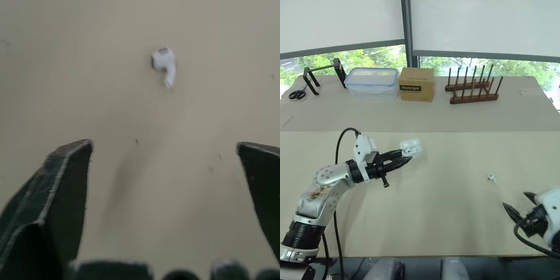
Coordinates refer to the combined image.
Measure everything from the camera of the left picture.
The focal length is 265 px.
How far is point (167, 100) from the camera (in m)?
0.16
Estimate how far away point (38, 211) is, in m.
0.06
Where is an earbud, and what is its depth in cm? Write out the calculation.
Location: (164, 63)
Edges: (157, 51), (175, 77)
Span in pixels = √((175 − 157)² + (77 − 51)²) = 32 px
Real span ≈ 2.1 cm
Depth = focal length × real span ÷ span in pixels = 265 × 2.1 ÷ 32 = 17.4 cm
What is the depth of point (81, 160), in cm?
8.9
